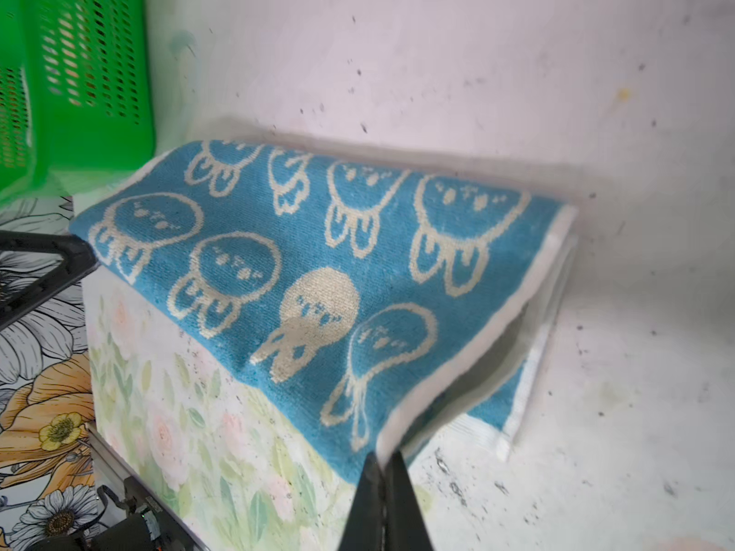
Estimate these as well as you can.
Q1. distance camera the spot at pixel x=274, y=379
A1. 14.9 cm.

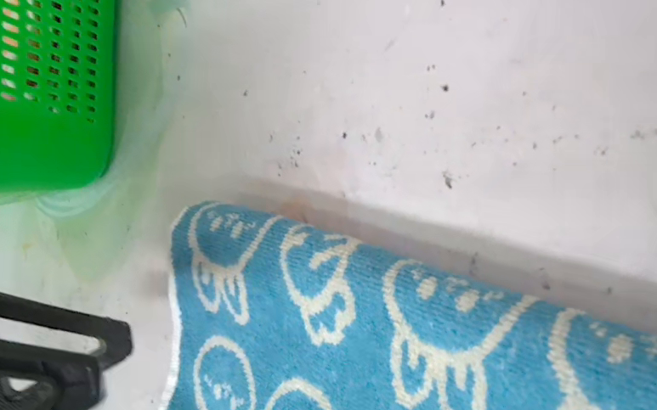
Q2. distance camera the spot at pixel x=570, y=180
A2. 16.5 cm.

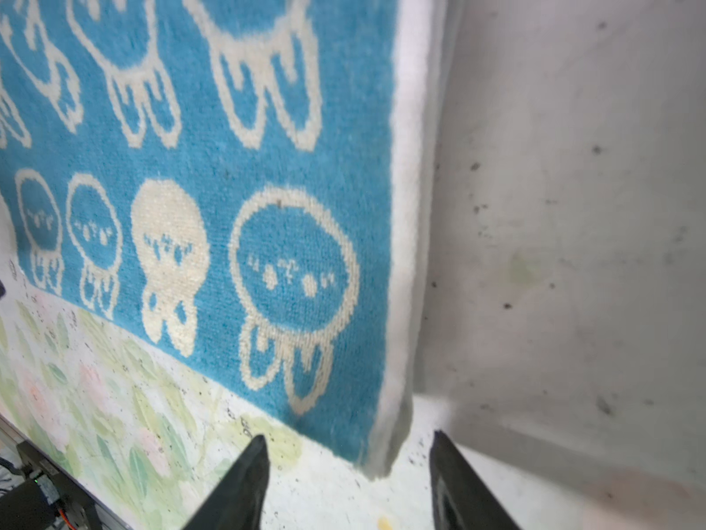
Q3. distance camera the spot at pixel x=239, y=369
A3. 12.6 cm.

